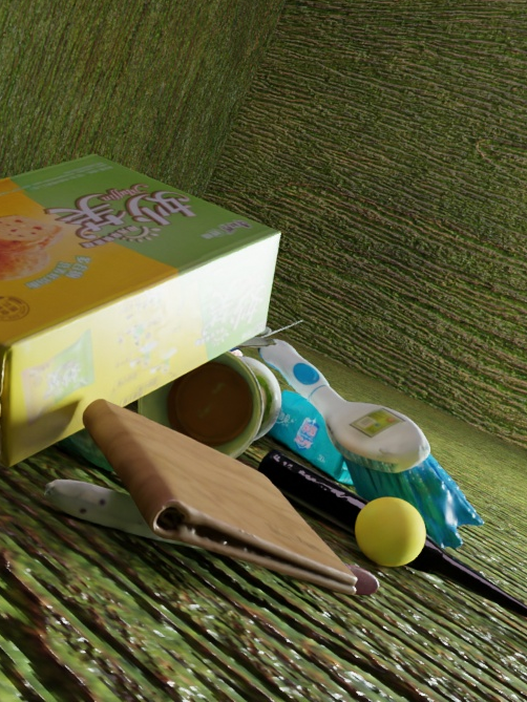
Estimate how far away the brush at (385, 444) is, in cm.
74.5
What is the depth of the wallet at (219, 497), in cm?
44.5
